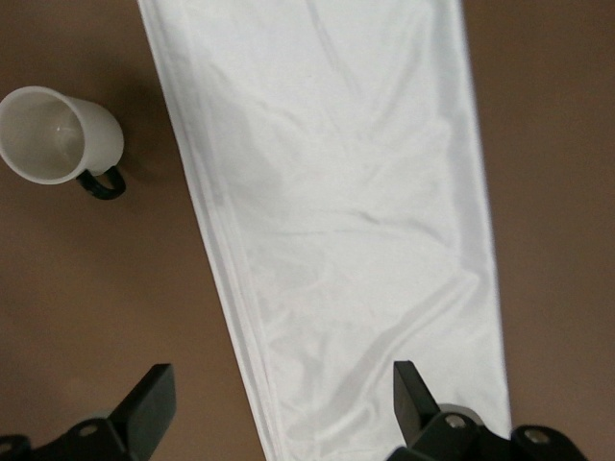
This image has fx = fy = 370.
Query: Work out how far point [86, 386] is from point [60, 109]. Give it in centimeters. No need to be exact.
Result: Around 37 centimetres, point to point.
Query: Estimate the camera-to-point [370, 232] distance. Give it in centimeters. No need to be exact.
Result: I'd estimate 47 centimetres.
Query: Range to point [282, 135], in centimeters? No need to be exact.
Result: Estimated at 44 centimetres.
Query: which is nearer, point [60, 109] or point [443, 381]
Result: It's point [60, 109].
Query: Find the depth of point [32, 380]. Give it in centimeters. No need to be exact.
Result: Its depth is about 52 centimetres.
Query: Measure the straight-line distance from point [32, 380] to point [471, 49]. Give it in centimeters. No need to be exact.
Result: About 72 centimetres, straight-line.
